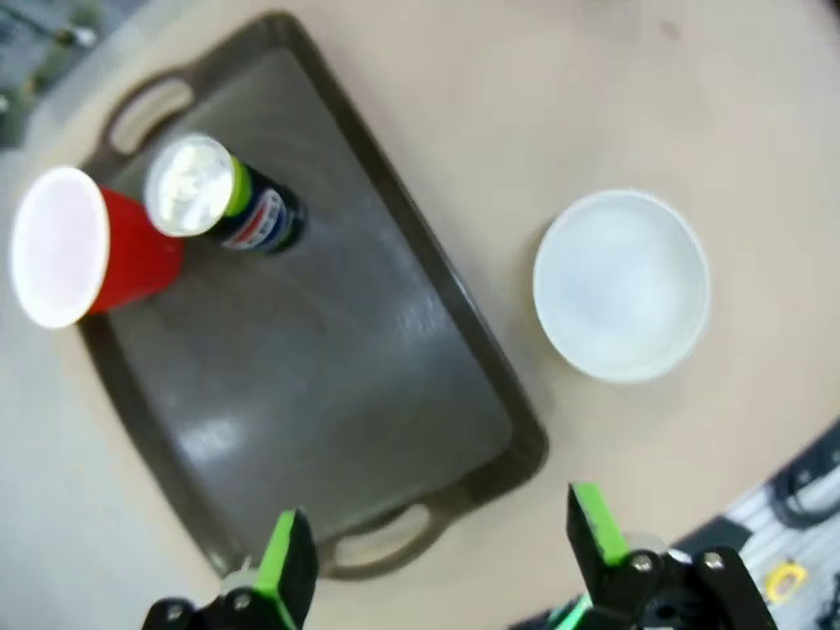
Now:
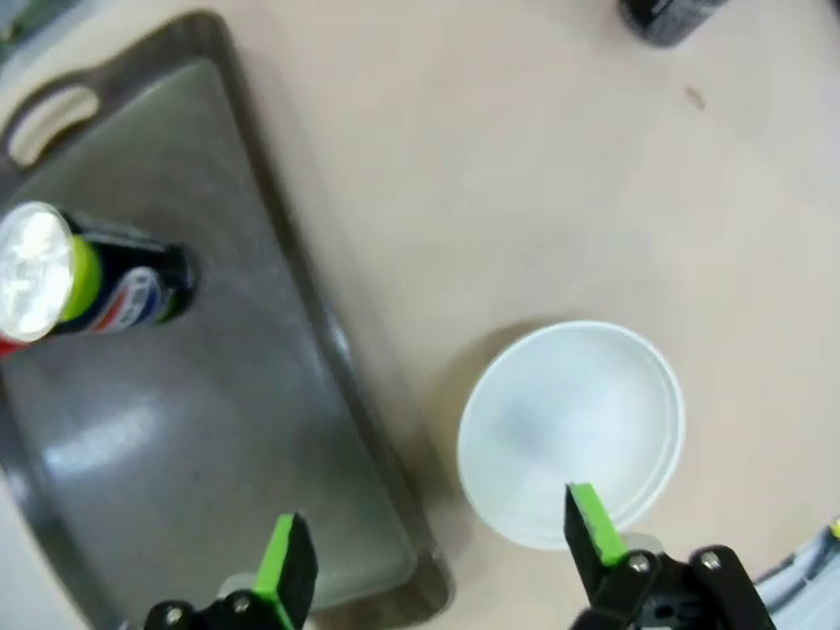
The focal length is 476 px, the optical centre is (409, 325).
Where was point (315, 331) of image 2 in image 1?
[408, 241]
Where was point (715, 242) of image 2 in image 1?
[710, 141]
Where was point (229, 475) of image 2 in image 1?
[346, 377]
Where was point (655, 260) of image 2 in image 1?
[663, 160]
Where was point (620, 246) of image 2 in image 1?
[632, 151]
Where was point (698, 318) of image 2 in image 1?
[709, 203]
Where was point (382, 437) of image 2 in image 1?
[472, 322]
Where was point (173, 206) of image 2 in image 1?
[277, 162]
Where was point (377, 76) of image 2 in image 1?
[422, 47]
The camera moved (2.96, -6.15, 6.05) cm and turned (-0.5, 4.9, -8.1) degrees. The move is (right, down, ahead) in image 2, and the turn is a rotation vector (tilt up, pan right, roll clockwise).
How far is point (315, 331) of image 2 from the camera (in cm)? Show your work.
Match in image 1: (408, 241)
Lens distortion: small
With the camera's turn undone = (408, 241) rotated by (0.5, -4.9, 8.1) degrees = (380, 234)
Disparity in y = 234 − 331 = -97 px
Pixels from centre = 234 − 325 = -91 px
Depth = (focal length × move down − pixels from centre × move ahead) / disparity = (476 × (-6.15) − (-91) × 6.05) / (-97) = (-2927.4 − (-550.55)) / (-97) = -2376.85 / (-97) = 24.5 cm
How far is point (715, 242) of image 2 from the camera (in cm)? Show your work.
Match in image 1: (710, 141)
Lens distortion: too large to triangulate
Estimated depth ≈ 26.9 cm
